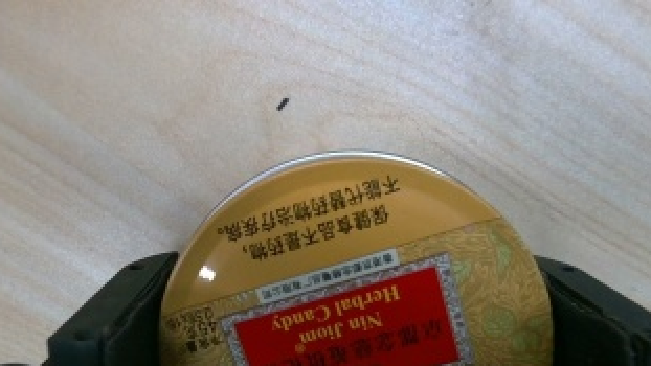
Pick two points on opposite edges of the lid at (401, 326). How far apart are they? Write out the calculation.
Real size ≈ 6.0 cm
Endpoints: (164, 326), (551, 326)
Size in the image = 551 − 164 = 387 px
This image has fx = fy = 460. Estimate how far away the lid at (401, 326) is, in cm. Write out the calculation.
Depth = focal length × real size ÷ size in the image = 460 × 6.0 ÷ 387 = 7.1 cm
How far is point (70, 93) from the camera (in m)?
0.10
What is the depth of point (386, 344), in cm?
7.0
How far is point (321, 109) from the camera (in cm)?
9.4
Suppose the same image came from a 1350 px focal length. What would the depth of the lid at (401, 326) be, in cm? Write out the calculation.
Depth = focal length × real size ÷ size in the image = 1350 × 6.0 ÷ 387 = 20.9 cm
